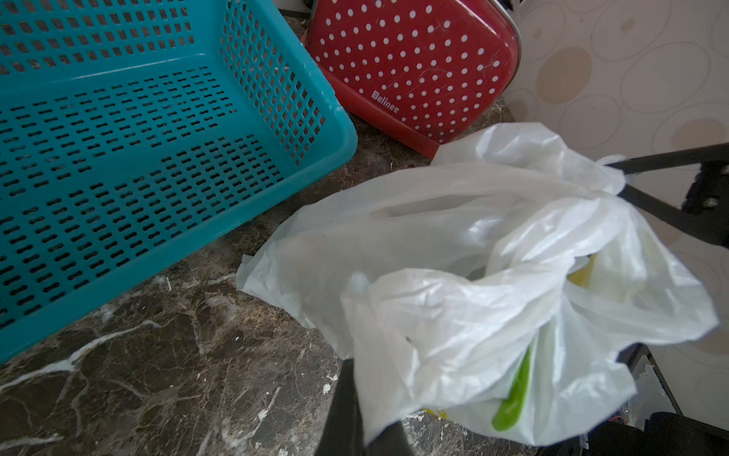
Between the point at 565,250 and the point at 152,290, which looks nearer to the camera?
the point at 565,250

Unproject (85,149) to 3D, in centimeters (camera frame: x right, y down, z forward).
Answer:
(-26.3, -7.0, 24.3)

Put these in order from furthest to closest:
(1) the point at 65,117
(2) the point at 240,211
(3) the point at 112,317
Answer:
(1) the point at 65,117
(3) the point at 112,317
(2) the point at 240,211

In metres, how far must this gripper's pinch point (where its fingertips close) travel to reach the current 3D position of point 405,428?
0.265

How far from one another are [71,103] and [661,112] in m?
0.865

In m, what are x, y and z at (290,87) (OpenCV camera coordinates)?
(-0.077, -0.142, 0.275)

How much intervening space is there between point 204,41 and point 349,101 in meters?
0.187

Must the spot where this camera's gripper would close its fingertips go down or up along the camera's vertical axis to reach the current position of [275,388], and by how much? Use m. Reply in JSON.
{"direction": "down", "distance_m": 0.099}

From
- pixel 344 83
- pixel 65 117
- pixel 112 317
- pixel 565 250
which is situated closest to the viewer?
pixel 565 250

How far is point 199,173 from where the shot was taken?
11.04 inches

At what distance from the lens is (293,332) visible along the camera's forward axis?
274 mm

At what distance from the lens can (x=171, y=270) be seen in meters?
0.246

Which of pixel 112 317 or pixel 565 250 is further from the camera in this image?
pixel 112 317

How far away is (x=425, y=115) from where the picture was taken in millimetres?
362

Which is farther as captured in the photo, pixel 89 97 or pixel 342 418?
pixel 89 97

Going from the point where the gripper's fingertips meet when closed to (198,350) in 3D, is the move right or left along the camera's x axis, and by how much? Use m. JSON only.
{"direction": "left", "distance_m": 0.151}

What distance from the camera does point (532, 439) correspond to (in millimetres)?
92

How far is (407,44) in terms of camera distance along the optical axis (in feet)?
0.962

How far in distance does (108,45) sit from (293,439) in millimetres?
411

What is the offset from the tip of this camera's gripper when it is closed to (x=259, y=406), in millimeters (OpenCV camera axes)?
(-98, 109, 148)

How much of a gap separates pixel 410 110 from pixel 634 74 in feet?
1.569

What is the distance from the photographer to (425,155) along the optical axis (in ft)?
1.375

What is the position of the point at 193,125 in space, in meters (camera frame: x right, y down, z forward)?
(-0.192, -0.109, 0.291)

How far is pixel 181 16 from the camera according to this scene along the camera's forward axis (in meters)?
0.279

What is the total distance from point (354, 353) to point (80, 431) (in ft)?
0.878

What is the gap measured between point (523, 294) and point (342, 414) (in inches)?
2.45

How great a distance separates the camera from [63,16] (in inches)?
8.78
